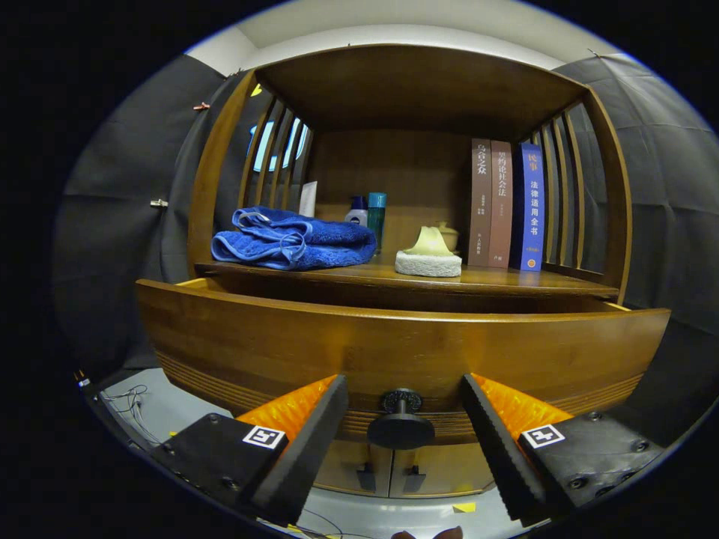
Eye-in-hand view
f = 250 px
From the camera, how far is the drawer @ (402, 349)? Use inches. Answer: 5 inches
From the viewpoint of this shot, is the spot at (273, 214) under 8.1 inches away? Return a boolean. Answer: false
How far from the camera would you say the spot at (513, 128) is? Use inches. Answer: 15 inches
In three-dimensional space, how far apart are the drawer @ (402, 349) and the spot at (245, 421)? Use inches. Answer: 4 inches
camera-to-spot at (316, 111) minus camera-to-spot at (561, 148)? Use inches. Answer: 6 inches
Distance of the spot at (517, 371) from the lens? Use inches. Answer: 5 inches
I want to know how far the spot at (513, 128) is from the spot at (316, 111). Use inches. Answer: 18 inches
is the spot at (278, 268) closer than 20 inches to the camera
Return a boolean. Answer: true
